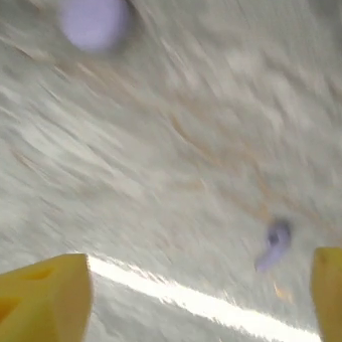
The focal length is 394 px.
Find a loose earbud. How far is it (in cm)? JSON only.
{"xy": [276, 242], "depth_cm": 24.5}
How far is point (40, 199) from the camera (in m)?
0.30
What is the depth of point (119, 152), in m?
0.28
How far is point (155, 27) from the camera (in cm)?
27.7
